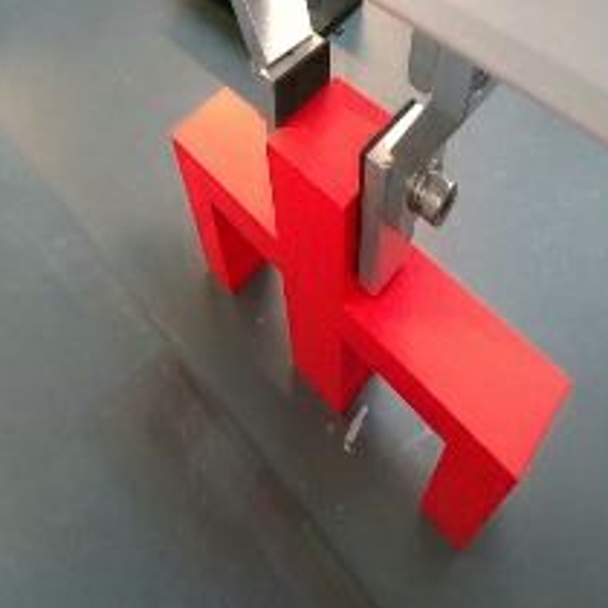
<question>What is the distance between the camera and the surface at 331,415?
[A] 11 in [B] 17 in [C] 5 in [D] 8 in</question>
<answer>D</answer>
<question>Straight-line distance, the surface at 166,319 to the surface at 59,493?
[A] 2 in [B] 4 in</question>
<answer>B</answer>
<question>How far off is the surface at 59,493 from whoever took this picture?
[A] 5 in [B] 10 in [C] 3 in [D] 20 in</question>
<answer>A</answer>
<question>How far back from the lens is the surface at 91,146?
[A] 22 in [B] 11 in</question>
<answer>B</answer>
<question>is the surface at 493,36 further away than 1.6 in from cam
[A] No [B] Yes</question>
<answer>B</answer>
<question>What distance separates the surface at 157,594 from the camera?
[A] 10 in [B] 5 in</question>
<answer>B</answer>
